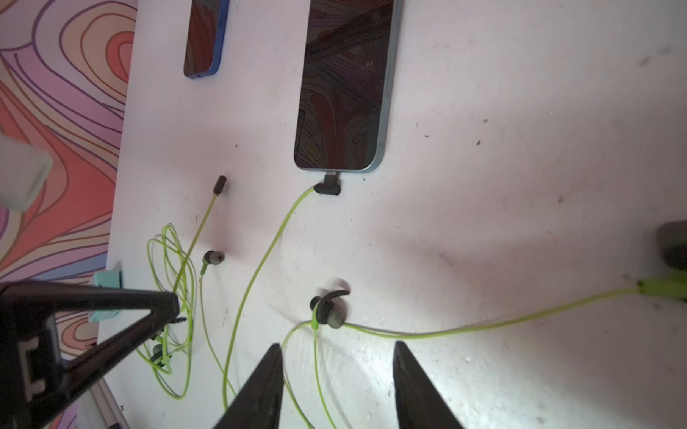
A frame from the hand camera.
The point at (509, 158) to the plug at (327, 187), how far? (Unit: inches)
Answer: 4.2 in.
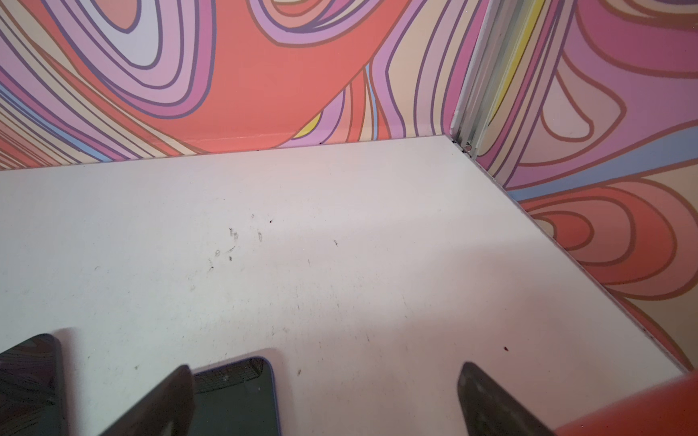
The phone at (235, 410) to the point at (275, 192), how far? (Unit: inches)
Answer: 8.4 in.
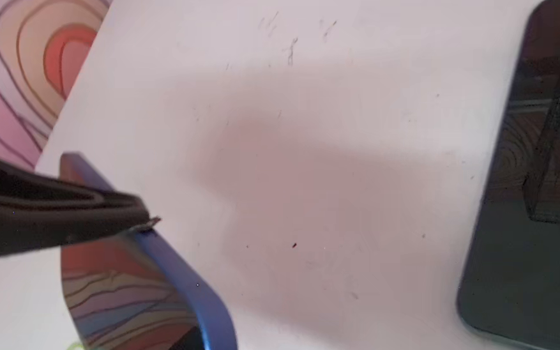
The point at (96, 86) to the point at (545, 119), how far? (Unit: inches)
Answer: 16.3 in.
